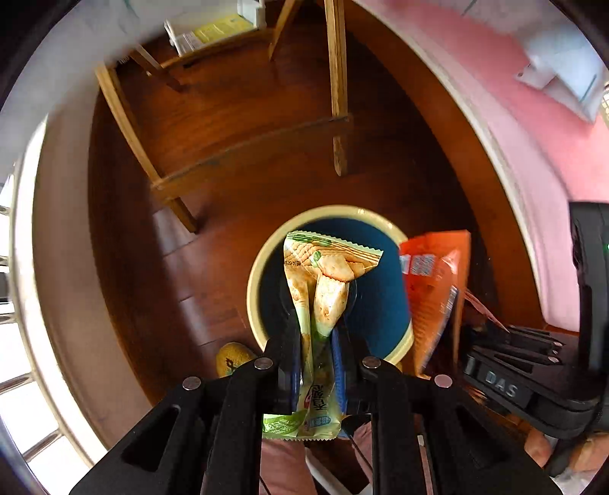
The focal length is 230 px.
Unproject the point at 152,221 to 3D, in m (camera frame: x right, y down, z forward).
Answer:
(-0.417, -0.102, 0.494)

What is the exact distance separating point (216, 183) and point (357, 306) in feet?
1.466

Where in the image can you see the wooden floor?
(213, 114)

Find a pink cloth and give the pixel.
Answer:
(533, 126)

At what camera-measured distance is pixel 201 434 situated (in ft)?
0.161

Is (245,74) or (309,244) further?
(245,74)

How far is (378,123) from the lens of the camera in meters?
0.568

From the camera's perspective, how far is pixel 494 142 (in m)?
0.280

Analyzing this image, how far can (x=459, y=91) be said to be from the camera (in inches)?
11.09

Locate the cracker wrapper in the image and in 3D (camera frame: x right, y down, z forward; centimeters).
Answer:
(324, 289), at (0.4, 1.2, 10.1)

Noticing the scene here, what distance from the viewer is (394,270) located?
346 mm

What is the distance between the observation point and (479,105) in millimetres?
262

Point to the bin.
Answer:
(256, 278)

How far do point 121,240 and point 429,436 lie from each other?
71.1cm

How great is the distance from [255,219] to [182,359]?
406 mm

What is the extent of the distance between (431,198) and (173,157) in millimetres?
717

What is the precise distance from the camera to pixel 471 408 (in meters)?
0.048

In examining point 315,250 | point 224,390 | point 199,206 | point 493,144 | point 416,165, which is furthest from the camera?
point 416,165

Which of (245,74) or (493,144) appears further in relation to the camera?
(245,74)

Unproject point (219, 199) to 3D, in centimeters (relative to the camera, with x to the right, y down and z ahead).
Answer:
(-22.8, -14.8, 51.7)

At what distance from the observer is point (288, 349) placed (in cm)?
8.5
